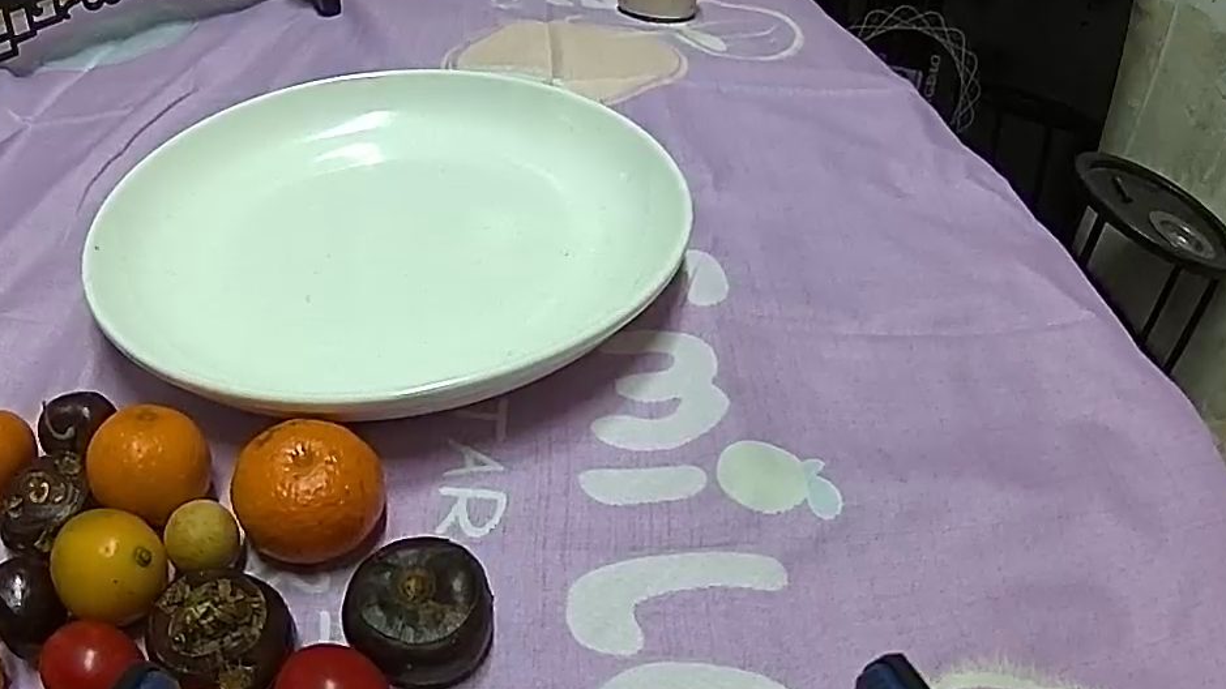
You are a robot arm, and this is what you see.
**Question:** If the dark fruit seen at 419,612 were dragged vertically to the bottom of the photo, would the bottom-right quarter contain it?
**Answer:** no

**Question:** On which side should I place a label so it sits over the dark fruit seen at 419,612, left or right?
**Answer:** left

